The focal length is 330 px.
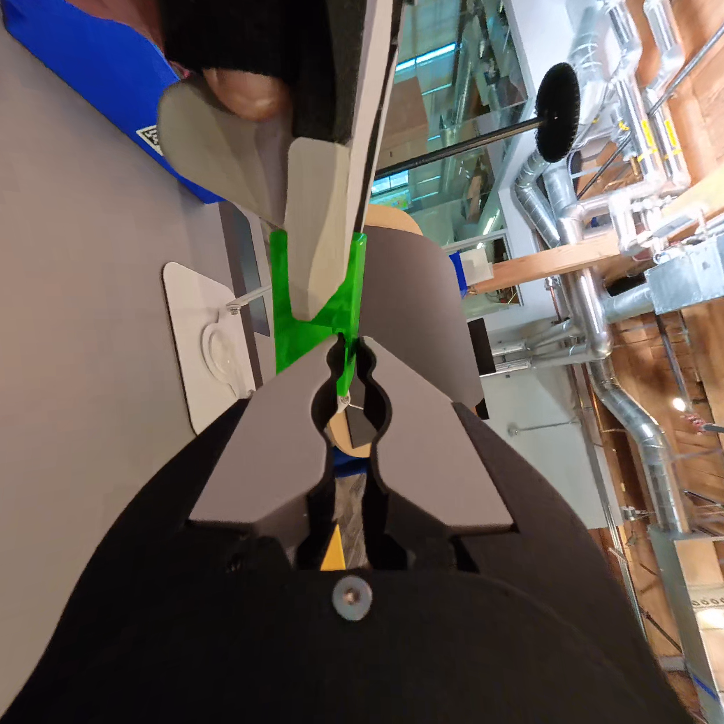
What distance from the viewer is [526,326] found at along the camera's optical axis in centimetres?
432.9

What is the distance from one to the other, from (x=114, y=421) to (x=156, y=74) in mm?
324

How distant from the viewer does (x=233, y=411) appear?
0.294 ft

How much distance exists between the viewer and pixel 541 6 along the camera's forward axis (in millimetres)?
2941

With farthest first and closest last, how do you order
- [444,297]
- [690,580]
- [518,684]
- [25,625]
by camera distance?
1. [690,580]
2. [444,297]
3. [25,625]
4. [518,684]

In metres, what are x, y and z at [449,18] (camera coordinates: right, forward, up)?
(1.214, 4.836, 4.801)

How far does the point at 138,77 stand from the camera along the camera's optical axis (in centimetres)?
31.4

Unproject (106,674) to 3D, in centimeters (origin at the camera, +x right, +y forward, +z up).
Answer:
(-3.2, 4.0, -4.0)

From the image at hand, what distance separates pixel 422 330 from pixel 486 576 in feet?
1.503

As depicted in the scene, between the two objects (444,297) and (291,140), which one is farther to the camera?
(444,297)

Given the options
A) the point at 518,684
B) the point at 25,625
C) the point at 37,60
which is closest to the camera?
the point at 518,684

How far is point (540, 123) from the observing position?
173.2 centimetres

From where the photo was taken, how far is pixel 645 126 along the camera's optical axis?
248.6 centimetres

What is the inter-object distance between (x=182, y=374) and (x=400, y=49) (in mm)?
6707

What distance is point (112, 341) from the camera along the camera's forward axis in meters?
0.297

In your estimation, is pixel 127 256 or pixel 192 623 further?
pixel 127 256

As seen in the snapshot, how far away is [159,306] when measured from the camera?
36.9cm

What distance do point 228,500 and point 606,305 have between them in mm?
3597

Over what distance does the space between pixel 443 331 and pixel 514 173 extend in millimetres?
4202

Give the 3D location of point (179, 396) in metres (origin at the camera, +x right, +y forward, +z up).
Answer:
(-0.207, 0.367, -0.040)

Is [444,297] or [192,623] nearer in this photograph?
[192,623]

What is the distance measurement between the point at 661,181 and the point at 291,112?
3.327 metres

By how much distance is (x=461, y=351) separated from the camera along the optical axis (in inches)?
22.61
